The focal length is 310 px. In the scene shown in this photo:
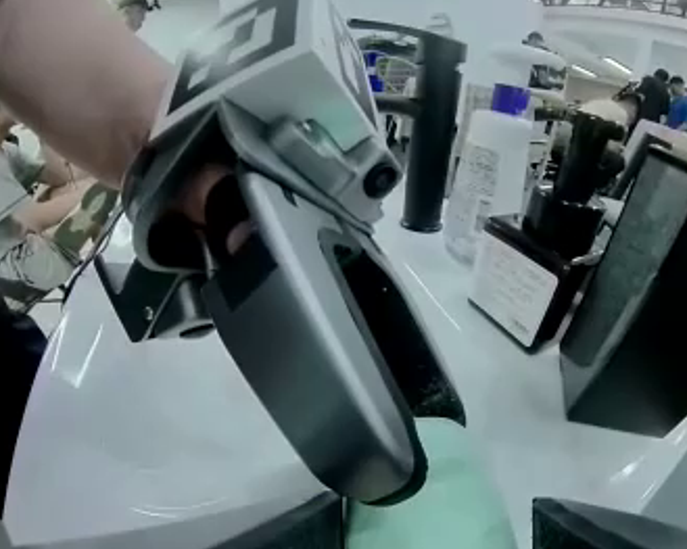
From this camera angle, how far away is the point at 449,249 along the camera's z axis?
27.6 cm

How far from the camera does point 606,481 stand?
0.093 meters

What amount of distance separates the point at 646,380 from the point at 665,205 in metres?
0.082

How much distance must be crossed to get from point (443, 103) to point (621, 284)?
223mm

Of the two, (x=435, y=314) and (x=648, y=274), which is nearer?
(x=648, y=274)

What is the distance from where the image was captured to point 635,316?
0.095 metres

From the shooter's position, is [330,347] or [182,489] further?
[182,489]

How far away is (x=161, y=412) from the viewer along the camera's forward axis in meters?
0.176

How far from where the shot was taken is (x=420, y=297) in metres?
0.236

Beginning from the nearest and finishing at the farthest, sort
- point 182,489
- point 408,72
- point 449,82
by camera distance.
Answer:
point 182,489, point 449,82, point 408,72

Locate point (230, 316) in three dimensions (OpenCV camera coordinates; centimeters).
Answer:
(-3.1, 1.0, 8.7)

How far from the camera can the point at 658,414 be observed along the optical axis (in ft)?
0.326

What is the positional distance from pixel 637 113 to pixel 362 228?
9.549ft

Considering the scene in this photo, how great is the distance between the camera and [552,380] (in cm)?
14.9

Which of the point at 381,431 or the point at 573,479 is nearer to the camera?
the point at 381,431

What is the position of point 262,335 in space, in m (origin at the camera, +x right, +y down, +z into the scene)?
(-0.021, 0.015, 0.083)

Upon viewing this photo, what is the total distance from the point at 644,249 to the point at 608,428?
9.8 cm

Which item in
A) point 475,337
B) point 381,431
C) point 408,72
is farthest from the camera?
point 408,72

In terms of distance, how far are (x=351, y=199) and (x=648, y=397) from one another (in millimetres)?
169

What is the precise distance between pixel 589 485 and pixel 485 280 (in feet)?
0.457

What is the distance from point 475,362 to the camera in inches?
6.83

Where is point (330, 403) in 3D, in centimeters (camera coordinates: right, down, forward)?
(-0.4, 3.2, 7.5)

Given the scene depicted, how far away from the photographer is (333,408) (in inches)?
2.96
